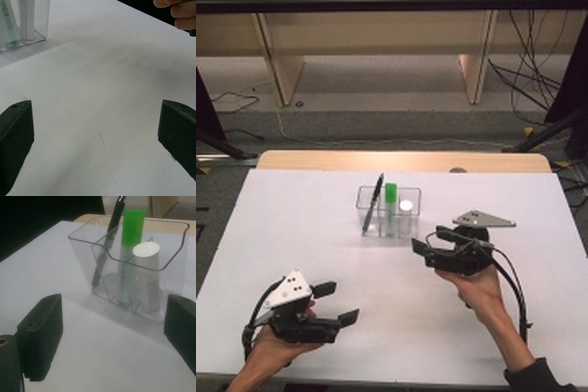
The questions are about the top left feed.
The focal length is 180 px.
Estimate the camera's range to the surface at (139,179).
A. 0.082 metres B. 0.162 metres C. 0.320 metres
B.

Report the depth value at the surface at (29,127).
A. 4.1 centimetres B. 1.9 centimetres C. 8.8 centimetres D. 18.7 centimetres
C.

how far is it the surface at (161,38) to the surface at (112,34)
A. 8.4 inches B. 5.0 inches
B.

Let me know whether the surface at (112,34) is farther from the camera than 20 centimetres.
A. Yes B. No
A.

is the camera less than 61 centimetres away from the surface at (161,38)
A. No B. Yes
B.

